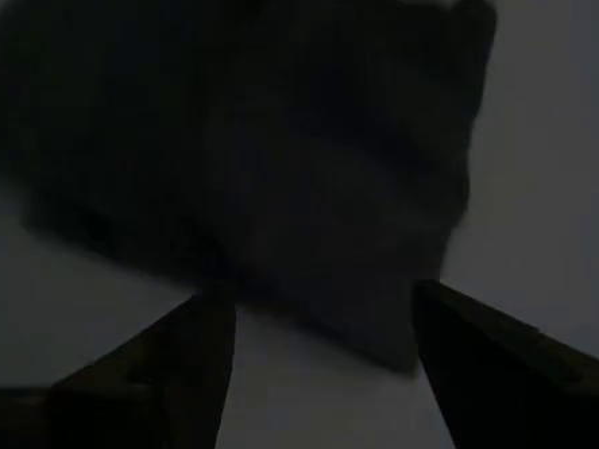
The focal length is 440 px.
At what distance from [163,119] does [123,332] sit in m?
0.087

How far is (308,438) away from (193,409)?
0.426 feet

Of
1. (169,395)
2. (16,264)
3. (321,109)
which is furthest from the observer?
(321,109)

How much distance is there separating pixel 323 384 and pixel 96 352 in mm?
95

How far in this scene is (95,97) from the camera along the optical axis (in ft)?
0.566

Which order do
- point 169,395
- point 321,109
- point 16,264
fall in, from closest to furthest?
point 169,395
point 16,264
point 321,109

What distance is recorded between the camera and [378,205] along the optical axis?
0.709 ft

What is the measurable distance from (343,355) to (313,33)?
0.157m

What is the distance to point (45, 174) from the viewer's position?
161 mm

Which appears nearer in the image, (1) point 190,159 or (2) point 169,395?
(2) point 169,395

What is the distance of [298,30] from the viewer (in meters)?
0.216

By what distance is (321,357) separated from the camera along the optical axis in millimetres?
194

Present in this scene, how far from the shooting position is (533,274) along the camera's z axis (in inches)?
10.04

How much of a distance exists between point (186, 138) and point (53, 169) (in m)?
0.052

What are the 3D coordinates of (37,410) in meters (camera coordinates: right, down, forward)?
(-0.021, 0.015, 0.035)

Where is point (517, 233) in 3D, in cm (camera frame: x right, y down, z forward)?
(12.7, 0.5, 25.6)

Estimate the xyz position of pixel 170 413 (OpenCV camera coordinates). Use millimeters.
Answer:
(-19, 28, 63)

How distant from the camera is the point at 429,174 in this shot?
23.2 cm

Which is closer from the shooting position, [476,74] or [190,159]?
[190,159]

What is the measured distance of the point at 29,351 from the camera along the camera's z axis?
0.496 ft

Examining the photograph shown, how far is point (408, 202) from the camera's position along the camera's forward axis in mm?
223

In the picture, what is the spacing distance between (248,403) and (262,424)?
1.0 centimetres

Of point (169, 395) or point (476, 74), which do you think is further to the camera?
point (476, 74)
